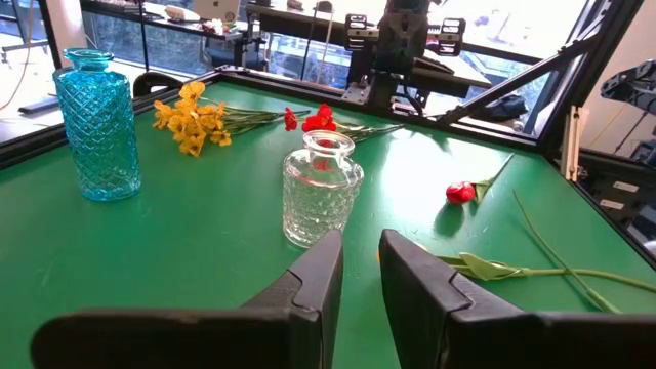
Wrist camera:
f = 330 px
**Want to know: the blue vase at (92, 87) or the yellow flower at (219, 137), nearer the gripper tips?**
Weighing the blue vase at (92, 87) against the yellow flower at (219, 137), the one closer to the hand is the blue vase.

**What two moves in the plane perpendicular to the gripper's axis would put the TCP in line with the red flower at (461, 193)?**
Aligning the claw with the red flower at (461, 193) in gripper coordinates takes 16.1cm to the right and 9.9cm down.

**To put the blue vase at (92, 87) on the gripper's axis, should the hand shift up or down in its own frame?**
In the end effector's frame, pointing straight at the blue vase at (92, 87) requires the gripper to move up.

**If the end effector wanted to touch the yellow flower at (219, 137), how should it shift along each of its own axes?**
Measured from the fingertips in the end effector's frame, the yellow flower at (219, 137) lies 17.7cm to the left, 4.1cm down and 39.1cm forward.

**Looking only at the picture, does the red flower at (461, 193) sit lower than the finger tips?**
No.

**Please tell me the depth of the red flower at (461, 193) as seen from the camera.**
The photo places the red flower at (461, 193) at a depth of 43.7cm.

